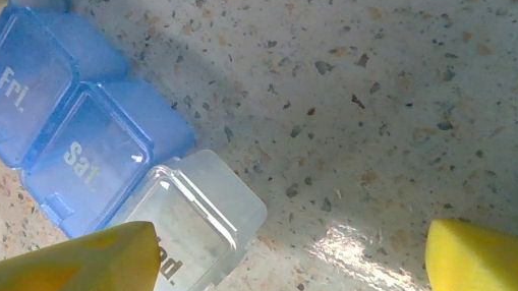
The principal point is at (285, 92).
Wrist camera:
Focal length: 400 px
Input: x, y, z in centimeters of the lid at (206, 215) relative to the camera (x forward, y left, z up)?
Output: (9.5, 1.9, -2.9)
